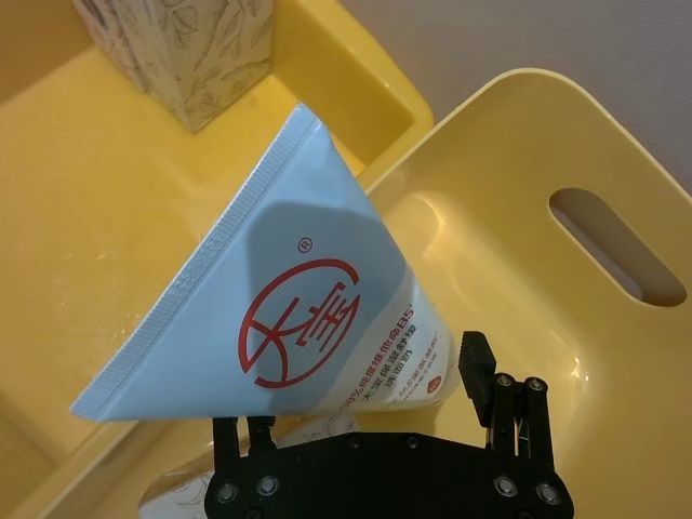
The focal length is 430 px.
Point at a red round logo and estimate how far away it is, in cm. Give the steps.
Pixel: (304, 324)
Edge pixels: (248, 371), (351, 268)
Size in pixels = sqrt((351 - 248)^2 + (371 - 268)^2) = 146 px
Physical size ≈ 3.9 cm
Distance = focal length * physical size / size in pixels = 430 * 3.9 / 146 = 11.5 cm
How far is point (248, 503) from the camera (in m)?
0.106
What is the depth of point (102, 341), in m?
0.217
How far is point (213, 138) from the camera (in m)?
0.242
